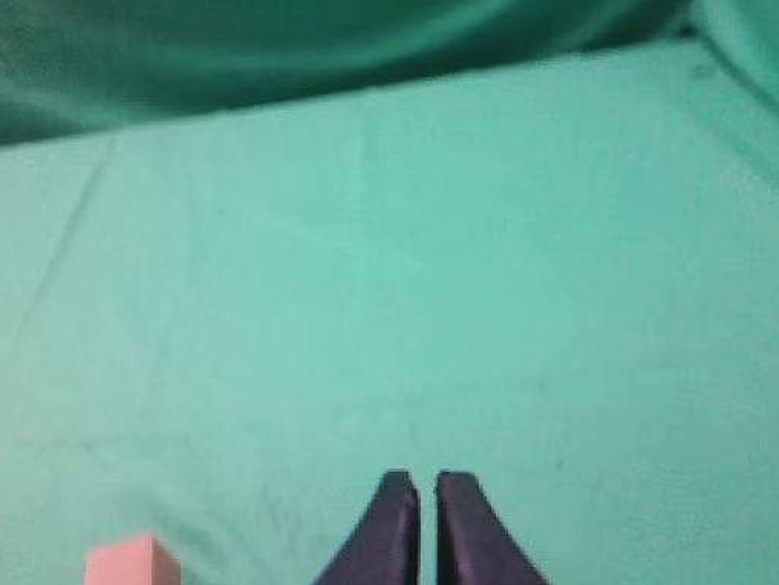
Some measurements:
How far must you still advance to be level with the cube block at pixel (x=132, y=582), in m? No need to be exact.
0.15m.
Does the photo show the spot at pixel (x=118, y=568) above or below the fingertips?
Below.
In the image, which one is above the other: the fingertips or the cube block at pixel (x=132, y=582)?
The fingertips.
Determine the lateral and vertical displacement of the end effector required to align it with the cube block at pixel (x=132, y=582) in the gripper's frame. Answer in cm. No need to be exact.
Left: 12cm; down: 16cm.
